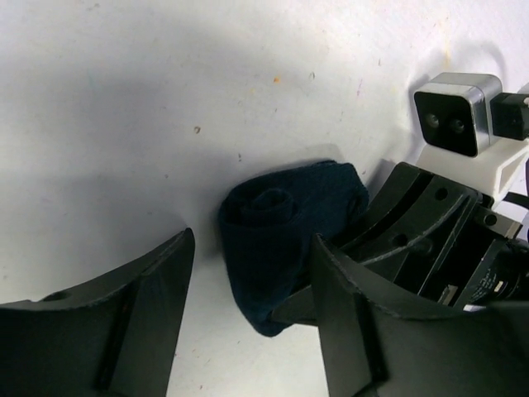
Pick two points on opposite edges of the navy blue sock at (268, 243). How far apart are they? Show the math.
True span ~ 8.5 cm
Opposite edges: (234, 295), (323, 161)
Span in the image = sqrt((323 - 234)**2 + (295 - 161)**2) = 161 px
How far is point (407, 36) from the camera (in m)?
0.184
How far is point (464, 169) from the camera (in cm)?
18.9
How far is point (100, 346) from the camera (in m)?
0.066
